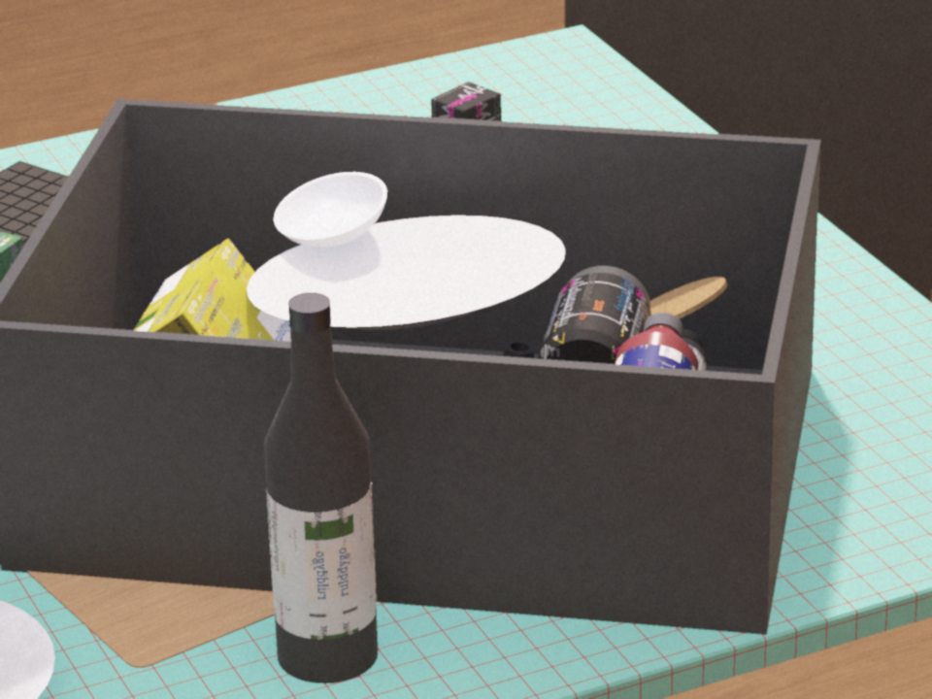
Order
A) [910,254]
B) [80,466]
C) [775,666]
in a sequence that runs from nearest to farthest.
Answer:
[80,466]
[775,666]
[910,254]

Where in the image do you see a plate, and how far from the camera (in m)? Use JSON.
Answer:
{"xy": [413, 271], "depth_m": 2.610}

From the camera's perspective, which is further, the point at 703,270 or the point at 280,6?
the point at 280,6

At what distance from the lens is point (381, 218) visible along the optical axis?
274.5 centimetres

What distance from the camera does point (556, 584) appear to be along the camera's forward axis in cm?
242.4

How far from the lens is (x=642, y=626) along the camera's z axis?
242.6 cm

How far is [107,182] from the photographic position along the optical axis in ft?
8.842

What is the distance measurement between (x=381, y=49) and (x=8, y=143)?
0.685 meters

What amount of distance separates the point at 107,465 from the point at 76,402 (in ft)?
0.190

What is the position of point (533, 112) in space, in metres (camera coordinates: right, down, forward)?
(0.068, -0.238, 3.213)

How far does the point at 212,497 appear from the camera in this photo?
2.441 meters

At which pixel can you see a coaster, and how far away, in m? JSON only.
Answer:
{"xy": [688, 297], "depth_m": 2.640}

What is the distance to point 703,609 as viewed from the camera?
2412mm

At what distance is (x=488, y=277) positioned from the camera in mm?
2574

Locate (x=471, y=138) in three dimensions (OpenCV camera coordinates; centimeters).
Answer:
(0.4, -17.7, 269.1)

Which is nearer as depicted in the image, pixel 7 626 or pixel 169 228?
pixel 7 626

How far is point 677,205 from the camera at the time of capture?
8.817 ft

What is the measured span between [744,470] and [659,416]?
0.244 ft

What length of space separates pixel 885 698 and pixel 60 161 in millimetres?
1284
